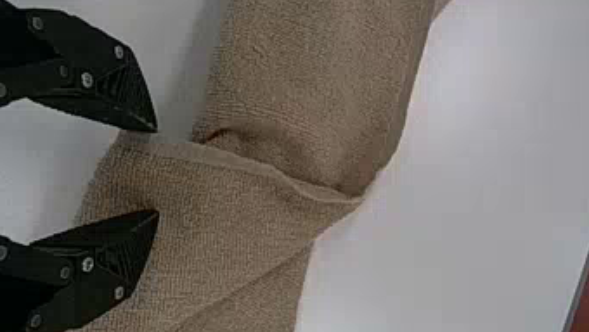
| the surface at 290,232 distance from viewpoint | 9.1 in |
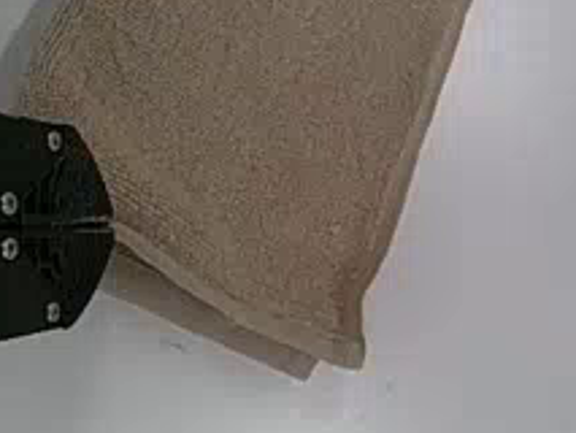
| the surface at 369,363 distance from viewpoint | 11.1 in |
